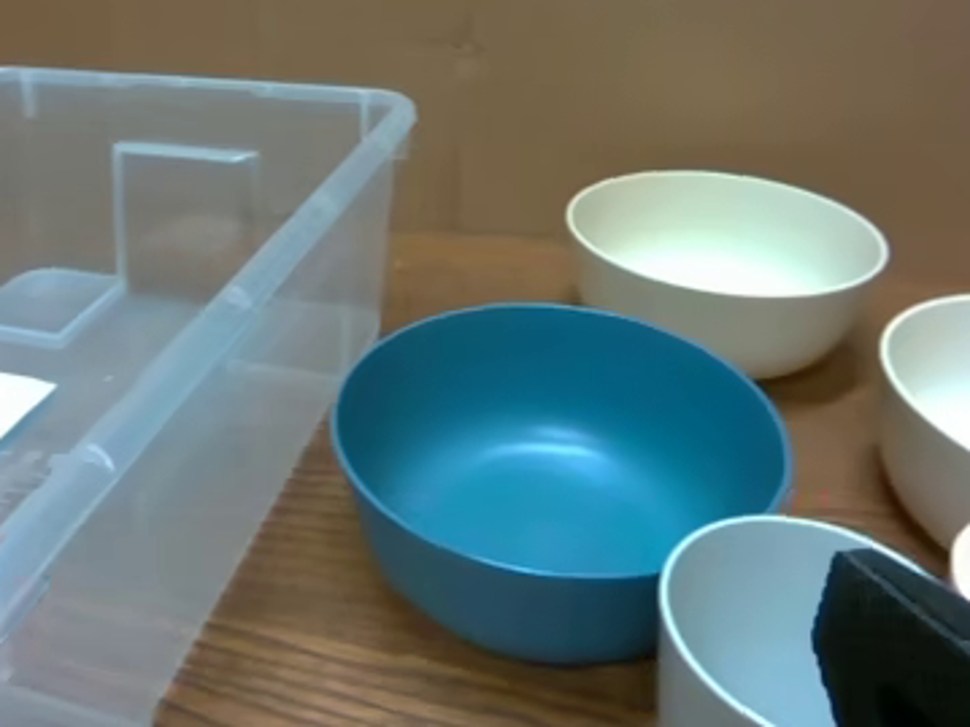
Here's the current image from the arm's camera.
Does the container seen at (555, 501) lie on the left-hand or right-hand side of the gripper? Right
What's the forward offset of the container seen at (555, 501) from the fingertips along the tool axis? 23.2 centimeters
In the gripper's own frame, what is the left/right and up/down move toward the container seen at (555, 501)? 7.0 centimeters to the right, 17.2 centimeters down
